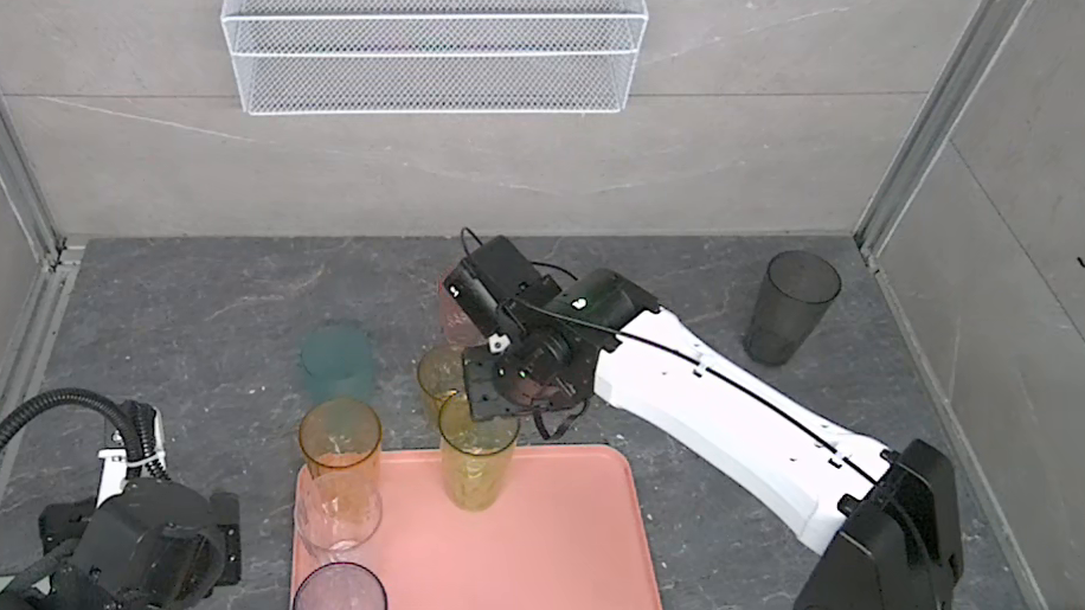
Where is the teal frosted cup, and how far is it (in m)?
(326, 354), 0.977 m
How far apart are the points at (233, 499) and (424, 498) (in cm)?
36.1
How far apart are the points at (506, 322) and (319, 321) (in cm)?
53.8
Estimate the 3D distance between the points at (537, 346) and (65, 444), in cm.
67.1
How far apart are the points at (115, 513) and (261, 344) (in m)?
0.636
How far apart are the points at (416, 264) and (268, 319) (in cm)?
22.0
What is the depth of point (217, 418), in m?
1.050
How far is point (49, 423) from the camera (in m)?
1.048
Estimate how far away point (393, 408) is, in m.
1.059
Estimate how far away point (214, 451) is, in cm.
101.2
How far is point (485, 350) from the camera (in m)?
0.776
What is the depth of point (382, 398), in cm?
106.6
